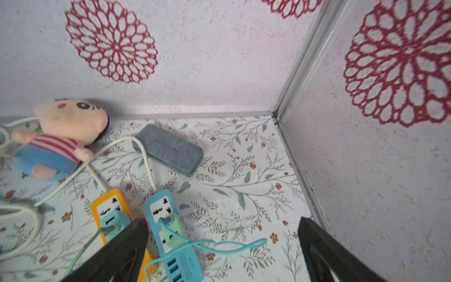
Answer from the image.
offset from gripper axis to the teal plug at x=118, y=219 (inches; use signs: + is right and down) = -6.4, 4.8
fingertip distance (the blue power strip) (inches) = 9.0
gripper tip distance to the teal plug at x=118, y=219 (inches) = 8.9
